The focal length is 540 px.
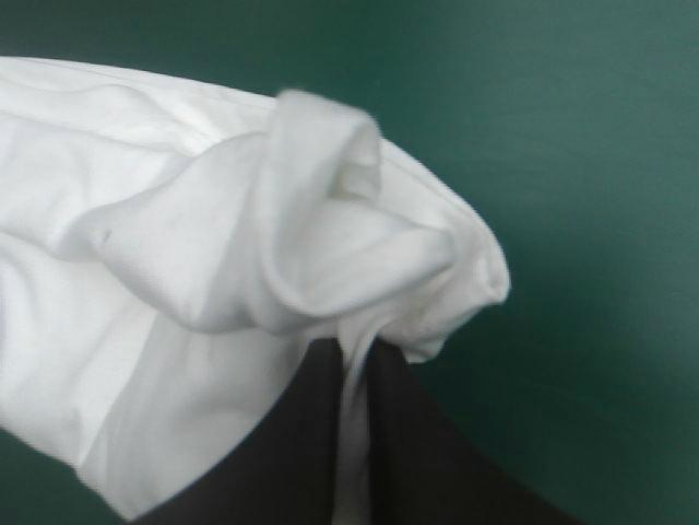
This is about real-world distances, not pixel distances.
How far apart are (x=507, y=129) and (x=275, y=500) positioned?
13.5 centimetres

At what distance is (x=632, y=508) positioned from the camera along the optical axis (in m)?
0.15

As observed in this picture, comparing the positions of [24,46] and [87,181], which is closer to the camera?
[87,181]

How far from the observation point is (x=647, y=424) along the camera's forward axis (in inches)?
6.06

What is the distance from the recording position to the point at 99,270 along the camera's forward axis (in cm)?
17.8

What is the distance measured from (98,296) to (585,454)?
0.518ft

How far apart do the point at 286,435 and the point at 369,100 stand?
12.8 cm

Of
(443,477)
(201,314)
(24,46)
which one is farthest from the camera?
(24,46)

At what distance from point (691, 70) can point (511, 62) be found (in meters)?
0.05

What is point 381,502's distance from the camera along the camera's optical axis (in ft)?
0.28

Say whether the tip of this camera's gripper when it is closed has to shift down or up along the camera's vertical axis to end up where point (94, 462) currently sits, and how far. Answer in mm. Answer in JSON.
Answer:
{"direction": "down", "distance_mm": 36}

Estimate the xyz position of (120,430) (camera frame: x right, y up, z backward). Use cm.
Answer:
(-6.7, -5.7, -16.0)

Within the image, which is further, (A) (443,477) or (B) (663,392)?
(B) (663,392)

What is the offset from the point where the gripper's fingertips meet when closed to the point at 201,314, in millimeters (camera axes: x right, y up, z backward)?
(-40, 12, -20)

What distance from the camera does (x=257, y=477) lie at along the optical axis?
0.07 meters

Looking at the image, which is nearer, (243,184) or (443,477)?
(443,477)

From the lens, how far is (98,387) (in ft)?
0.56

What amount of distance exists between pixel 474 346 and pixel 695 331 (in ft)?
0.20

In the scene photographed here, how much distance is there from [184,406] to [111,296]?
0.05m

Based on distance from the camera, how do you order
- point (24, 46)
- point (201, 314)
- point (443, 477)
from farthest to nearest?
point (24, 46) → point (201, 314) → point (443, 477)

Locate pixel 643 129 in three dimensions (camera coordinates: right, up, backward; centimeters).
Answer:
(8.4, 3.0, -15.5)

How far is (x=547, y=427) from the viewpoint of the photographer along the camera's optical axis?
16.2 cm

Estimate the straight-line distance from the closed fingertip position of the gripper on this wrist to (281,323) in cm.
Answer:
2.6

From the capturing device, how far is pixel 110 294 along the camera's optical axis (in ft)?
0.58

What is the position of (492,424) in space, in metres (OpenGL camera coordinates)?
(0.045, -0.058, -0.168)

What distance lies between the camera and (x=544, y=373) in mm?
163

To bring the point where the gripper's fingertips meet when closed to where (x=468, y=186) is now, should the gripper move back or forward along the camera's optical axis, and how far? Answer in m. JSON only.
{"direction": "forward", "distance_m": 0.049}
